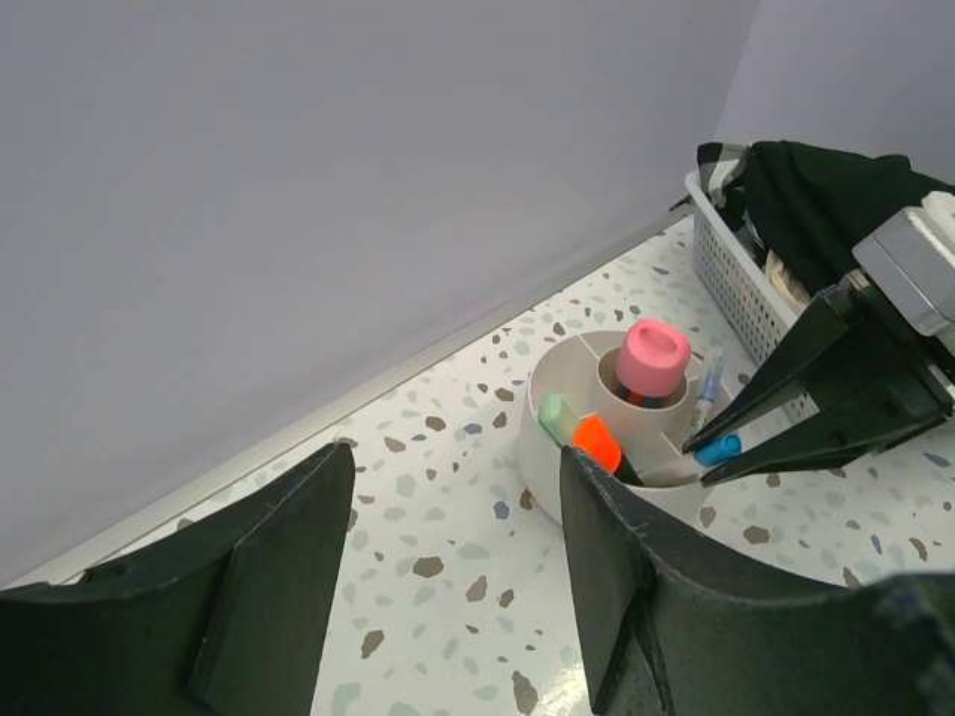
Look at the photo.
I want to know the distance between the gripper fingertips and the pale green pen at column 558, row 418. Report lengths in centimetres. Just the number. 22
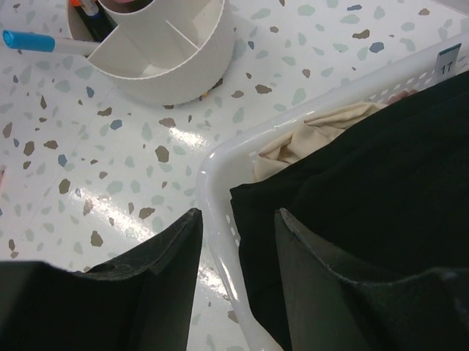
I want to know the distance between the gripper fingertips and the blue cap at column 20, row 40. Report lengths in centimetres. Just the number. 20
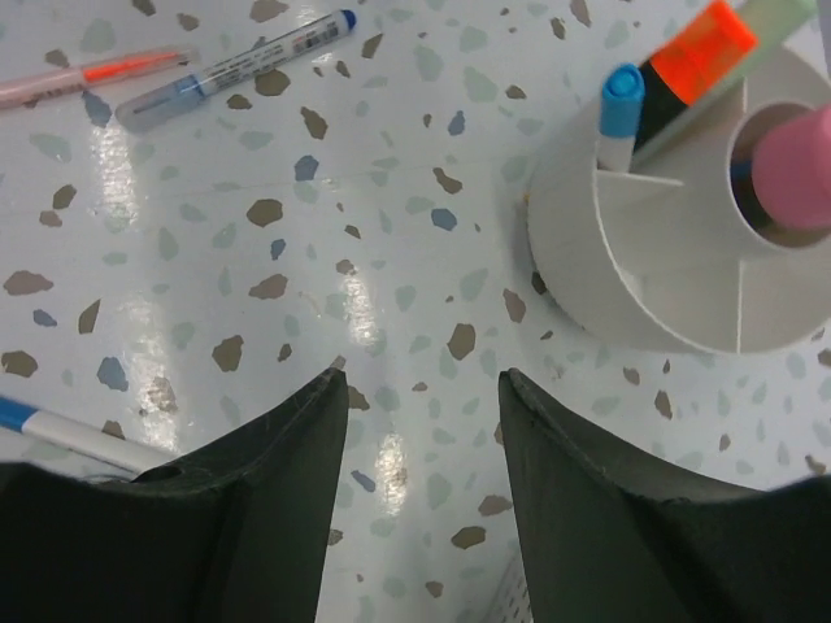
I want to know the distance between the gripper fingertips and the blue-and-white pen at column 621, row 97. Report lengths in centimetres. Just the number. 10
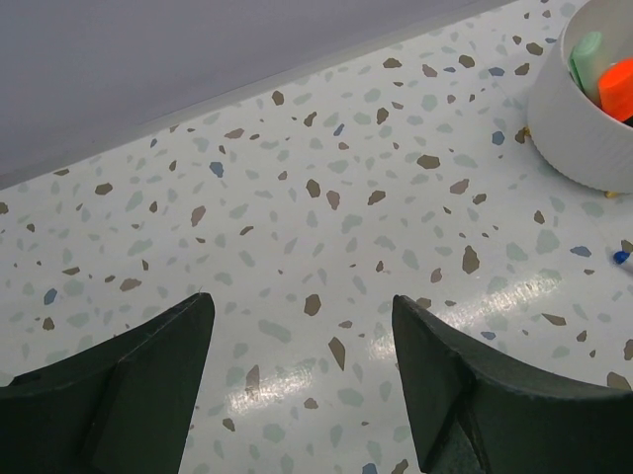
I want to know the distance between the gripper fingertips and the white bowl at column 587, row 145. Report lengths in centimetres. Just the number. 27
